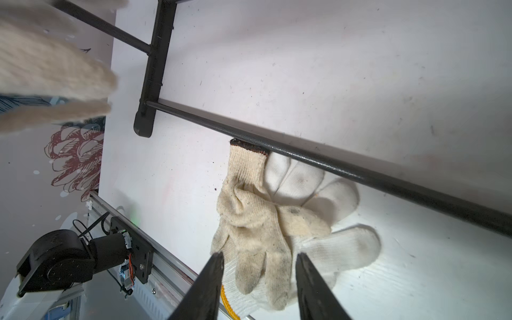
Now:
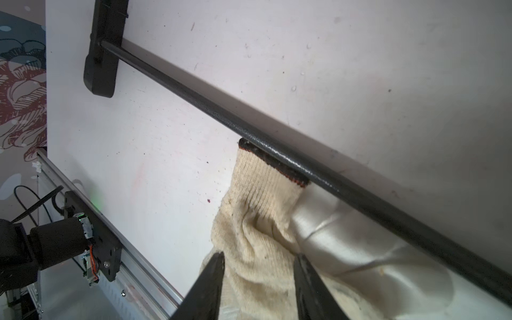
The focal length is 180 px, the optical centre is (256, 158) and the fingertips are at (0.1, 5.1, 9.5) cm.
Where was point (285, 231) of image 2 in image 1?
[260, 187]
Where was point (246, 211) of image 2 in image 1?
[236, 182]
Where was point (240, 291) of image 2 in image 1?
[235, 236]
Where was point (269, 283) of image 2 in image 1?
[251, 221]
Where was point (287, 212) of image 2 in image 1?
[260, 175]
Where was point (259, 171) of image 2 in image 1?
[243, 156]
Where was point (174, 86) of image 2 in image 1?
[191, 117]
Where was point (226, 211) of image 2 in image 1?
[225, 190]
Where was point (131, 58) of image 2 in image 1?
[164, 107]
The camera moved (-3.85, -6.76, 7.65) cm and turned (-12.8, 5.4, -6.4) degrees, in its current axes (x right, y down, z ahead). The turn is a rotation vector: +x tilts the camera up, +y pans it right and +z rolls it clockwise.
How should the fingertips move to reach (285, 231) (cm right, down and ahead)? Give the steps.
In image 1: (260, 187)
Lens distortion: small
Without the rotation = (260, 187) rotated by (12.8, -5.4, 6.4) degrees = (242, 146)
Parallax in y = 146 − 231 = -85 px
Pixels from centre = 146 − 158 = -12 px
Depth = (focal length × move down − pixels from centre × move ahead) ÷ parallax = (180 × (-6.76) − (-12) × 7.65) ÷ (-85) = (-1216.8 − (-91.8)) ÷ (-85) = -1125 ÷ (-85) = 13.2 cm
Right of the camera ≈ 2.1 cm
Down from the camera ≈ 5.0 cm
From the fingertips = (right, down, depth) − fingertips = (2.1, 5.0, 13.2) − (0.1, 5.1, 9.5) = (2.0, -0.1, 3.7) cm
Is that point where the fingertips would close? no
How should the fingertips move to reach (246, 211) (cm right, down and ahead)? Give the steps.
In image 1: (236, 182)
Lens distortion: small
Without the rotation = (236, 182) rotated by (12.8, -5.4, 6.4) degrees = (218, 138)
Parallax in y = 138 − 211 = -73 px
Pixels from centre = 138 − 158 = -20 px
Depth = (focal length × move down − pixels from centre × move ahead) ÷ parallax = (180 × (-6.76) − (-20) × 7.65) ÷ (-73) = (-1216.8 − (-153)) ÷ (-73) = -1063.8 ÷ (-73) = 14.6 cm
Right of the camera ≈ -0.9 cm
Down from the camera ≈ 4.1 cm
From the fingertips = (right, down, depth) − fingertips = (-0.9, 4.1, 14.6) − (0.1, 5.1, 9.5) = (-1.0, -1.0, 5.1) cm
Is that point where the fingertips would close? no
